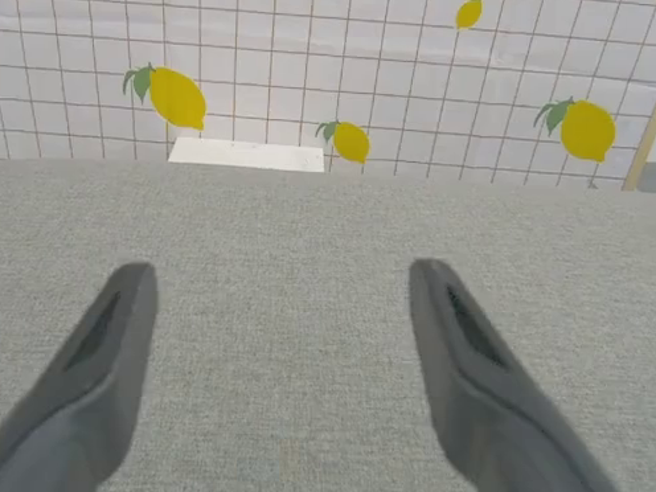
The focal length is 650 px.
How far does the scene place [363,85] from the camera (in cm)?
86.5

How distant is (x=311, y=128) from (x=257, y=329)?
644 millimetres

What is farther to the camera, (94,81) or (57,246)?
(94,81)

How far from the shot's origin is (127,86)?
0.850 metres

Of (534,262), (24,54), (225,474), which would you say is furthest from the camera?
(24,54)

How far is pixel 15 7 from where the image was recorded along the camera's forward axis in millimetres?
783

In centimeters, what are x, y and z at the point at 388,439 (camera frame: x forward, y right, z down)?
(24.4, 2.1, 7.1)

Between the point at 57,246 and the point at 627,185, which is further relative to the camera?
the point at 627,185

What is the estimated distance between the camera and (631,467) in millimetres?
248

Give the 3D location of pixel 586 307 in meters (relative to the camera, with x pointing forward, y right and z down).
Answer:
(0.328, 0.123, 0.029)

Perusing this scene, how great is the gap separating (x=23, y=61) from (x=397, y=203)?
0.655 meters

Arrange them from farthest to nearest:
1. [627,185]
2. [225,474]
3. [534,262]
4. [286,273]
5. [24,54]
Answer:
[627,185]
[24,54]
[534,262]
[286,273]
[225,474]

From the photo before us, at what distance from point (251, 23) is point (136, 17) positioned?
0.146m

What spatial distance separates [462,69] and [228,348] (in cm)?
68.1

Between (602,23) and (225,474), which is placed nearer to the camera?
(225,474)

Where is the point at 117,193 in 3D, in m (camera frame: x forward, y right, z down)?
(0.376, -0.126, -0.032)

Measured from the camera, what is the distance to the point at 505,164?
93.8 cm

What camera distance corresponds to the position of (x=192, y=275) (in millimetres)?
313

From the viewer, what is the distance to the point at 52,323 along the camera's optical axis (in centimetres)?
27.7

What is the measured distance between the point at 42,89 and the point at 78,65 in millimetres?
65

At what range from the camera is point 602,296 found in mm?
338

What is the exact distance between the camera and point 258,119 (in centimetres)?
88.6
